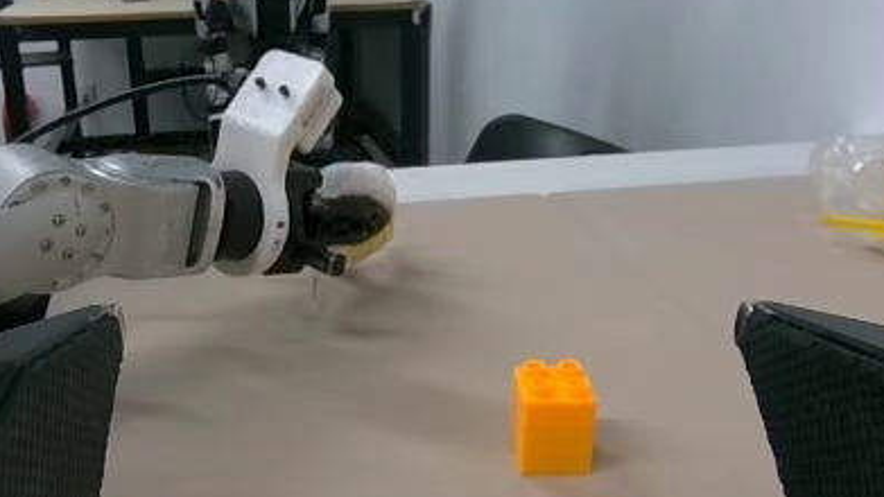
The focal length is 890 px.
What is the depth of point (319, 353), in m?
0.484
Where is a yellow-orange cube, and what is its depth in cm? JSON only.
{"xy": [555, 400], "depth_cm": 37.2}
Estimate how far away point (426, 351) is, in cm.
48.3
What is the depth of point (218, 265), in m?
0.476
